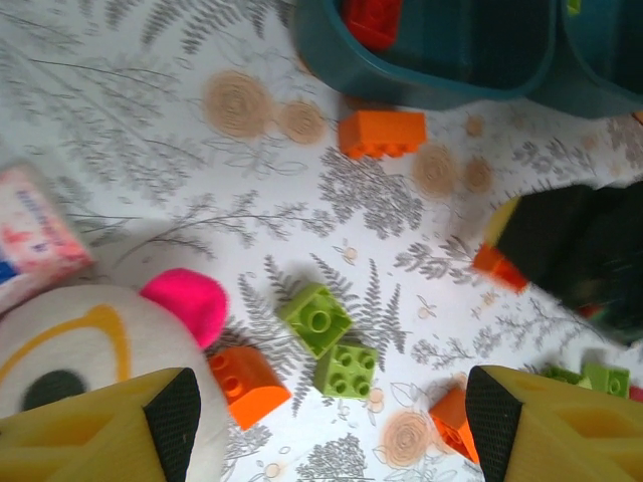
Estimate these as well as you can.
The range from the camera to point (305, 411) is 24.9 centimeters.
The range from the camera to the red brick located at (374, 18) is 24.3 centimeters.
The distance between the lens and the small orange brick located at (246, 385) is 19.6 centimeters.
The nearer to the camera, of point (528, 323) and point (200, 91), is point (200, 91).
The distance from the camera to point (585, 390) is 7.4 centimeters.
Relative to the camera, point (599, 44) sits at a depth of 35.9 centimeters.
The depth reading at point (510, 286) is 24.6 centimeters.
